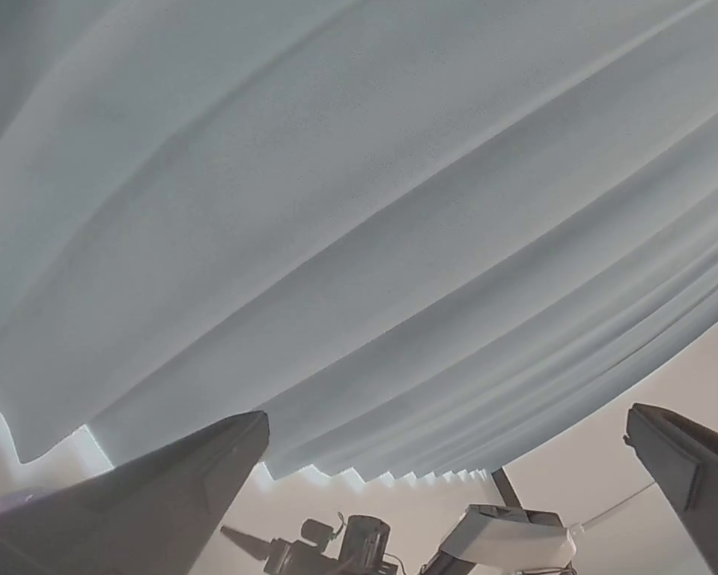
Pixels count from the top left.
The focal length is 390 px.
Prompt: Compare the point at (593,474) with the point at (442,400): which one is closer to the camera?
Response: Pretty sure it's the point at (442,400).

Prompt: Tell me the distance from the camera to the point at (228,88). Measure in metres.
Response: About 0.259 meters.

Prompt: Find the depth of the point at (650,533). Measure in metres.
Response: About 1.713 meters from the camera.

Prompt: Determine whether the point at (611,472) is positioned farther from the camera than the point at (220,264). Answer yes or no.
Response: Yes

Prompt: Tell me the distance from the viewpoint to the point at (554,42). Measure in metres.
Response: 0.223 meters.

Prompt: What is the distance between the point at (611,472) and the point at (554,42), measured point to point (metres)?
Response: Around 2.543 meters.

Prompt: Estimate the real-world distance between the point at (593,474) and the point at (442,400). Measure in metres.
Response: The distance is about 1.926 meters.

